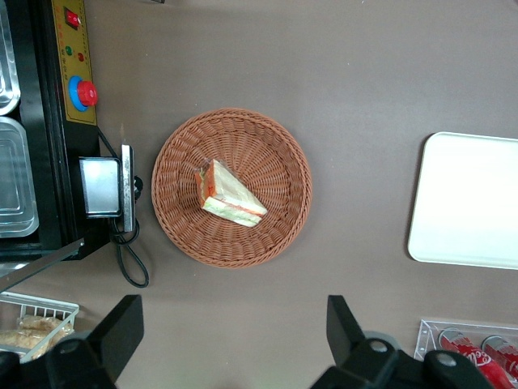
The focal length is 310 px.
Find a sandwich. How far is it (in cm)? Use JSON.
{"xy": [223, 196], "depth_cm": 50.3}
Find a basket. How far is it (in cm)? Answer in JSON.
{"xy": [244, 138], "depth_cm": 59.6}
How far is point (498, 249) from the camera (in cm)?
65.3
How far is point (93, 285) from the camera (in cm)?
65.1
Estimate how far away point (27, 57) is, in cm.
45.0
